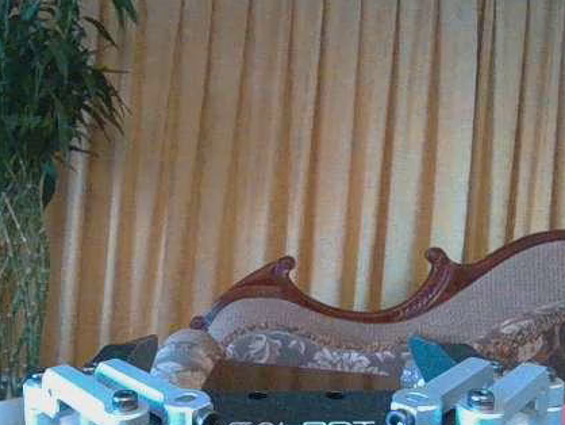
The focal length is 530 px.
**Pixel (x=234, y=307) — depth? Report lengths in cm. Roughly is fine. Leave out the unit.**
198

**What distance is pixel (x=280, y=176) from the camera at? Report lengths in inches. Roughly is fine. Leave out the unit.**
100

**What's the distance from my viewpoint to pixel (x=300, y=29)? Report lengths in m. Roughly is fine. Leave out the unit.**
2.56

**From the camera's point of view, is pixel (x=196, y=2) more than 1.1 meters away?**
Yep.

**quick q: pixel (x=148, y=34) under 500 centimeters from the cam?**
Yep.

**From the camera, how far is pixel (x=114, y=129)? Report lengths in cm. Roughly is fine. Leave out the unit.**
256

